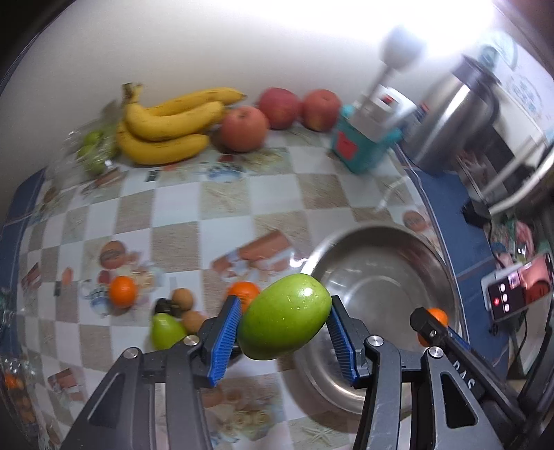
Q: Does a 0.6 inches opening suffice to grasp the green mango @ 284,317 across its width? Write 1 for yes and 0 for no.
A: 0
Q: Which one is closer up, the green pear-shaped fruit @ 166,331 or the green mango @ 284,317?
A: The green mango.
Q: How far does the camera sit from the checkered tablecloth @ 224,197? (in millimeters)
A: 264 millimeters.
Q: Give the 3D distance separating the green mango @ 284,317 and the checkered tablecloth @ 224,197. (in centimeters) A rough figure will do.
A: 21 centimeters.
